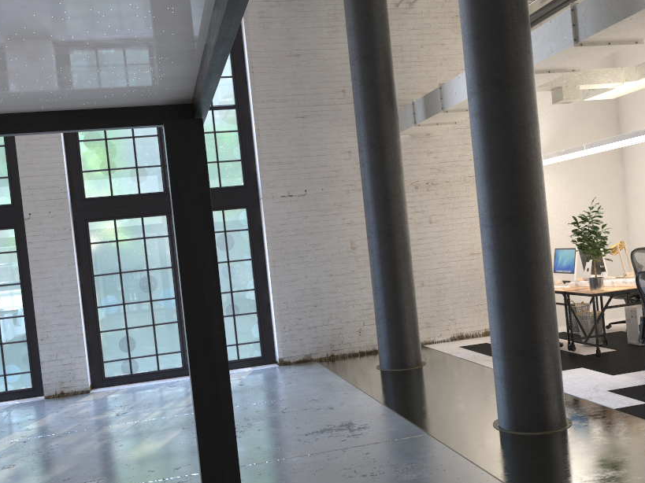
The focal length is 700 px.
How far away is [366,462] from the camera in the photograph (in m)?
5.05

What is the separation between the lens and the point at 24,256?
8.97 m

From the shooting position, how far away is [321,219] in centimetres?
963

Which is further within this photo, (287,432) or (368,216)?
(368,216)

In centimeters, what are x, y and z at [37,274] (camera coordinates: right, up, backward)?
(-359, -41, -876)

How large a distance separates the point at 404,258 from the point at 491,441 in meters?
3.43

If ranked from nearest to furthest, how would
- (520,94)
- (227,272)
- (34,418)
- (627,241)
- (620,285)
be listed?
1. (520,94)
2. (34,418)
3. (620,285)
4. (227,272)
5. (627,241)

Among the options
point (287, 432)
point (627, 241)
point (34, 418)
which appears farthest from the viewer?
point (627, 241)

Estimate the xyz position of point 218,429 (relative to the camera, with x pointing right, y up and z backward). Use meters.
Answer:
(-0.43, -0.78, -2.85)

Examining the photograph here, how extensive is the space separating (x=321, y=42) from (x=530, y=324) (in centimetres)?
572

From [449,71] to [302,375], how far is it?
15.9 ft

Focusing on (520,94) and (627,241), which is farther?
(627,241)

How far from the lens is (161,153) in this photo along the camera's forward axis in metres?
9.43

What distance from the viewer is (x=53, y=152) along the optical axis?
8.83m

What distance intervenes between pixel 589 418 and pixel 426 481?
180 cm

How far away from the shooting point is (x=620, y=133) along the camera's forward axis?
1073 centimetres

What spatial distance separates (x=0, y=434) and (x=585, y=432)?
5606 millimetres

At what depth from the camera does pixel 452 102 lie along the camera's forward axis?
7.94 metres

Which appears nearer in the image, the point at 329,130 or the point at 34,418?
the point at 34,418

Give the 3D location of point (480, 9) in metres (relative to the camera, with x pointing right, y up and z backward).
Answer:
(1.21, 1.77, -5.40)

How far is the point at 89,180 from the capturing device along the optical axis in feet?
30.3

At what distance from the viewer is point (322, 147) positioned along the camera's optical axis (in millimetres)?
9656

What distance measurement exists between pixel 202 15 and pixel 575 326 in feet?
28.8
